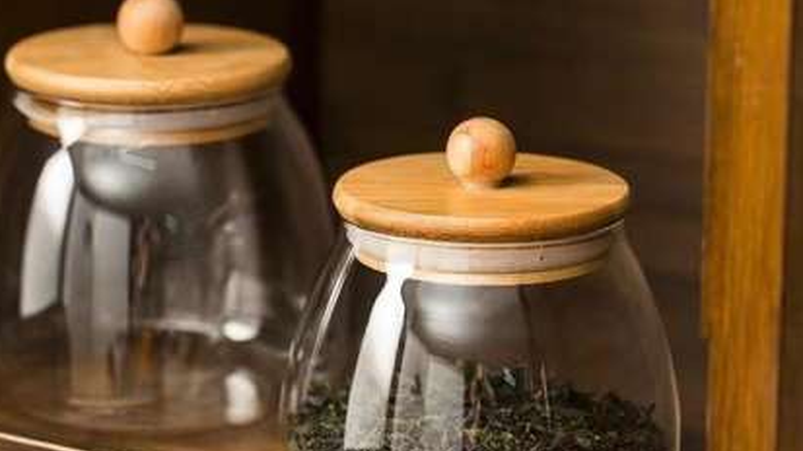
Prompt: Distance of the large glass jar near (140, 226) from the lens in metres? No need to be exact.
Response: 1.03

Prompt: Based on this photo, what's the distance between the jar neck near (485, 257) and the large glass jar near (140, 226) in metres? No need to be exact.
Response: 0.14

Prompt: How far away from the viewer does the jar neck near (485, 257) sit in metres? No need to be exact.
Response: 0.93

